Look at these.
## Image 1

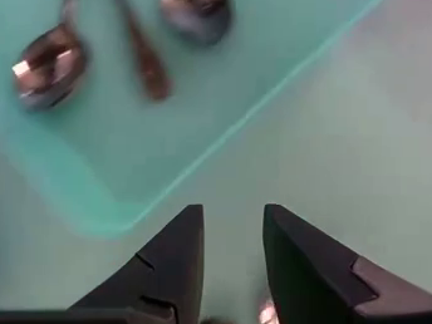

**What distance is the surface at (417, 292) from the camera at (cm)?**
6.4

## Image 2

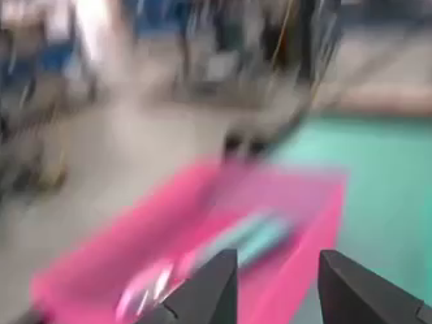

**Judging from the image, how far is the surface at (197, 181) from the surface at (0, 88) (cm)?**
346.6

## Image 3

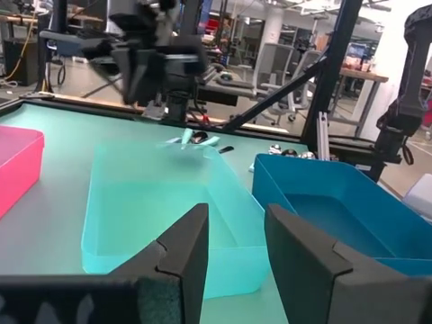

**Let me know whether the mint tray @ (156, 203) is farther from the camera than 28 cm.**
Yes

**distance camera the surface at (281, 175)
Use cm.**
51.9

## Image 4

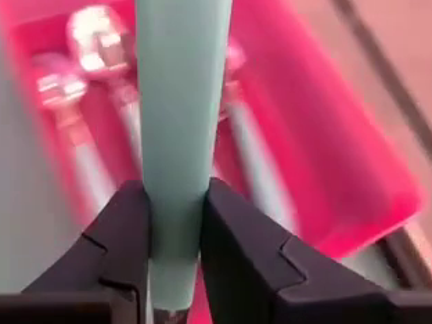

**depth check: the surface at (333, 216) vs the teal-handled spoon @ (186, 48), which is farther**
surface at (333, 216)

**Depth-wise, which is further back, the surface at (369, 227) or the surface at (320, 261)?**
surface at (369, 227)

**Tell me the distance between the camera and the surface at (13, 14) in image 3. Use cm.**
339.6

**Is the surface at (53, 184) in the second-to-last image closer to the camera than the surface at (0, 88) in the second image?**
Yes

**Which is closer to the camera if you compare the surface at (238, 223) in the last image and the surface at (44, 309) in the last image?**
surface at (44, 309) in the last image

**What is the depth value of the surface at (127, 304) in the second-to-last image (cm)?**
3.6

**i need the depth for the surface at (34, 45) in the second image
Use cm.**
380.0

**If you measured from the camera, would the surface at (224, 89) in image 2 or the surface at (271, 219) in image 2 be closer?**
surface at (271, 219) in image 2

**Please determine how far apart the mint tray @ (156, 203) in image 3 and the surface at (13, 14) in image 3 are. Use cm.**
418.6

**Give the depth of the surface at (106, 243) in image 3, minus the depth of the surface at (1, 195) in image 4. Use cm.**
6.2

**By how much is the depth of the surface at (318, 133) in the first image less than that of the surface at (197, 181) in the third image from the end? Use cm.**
27.6

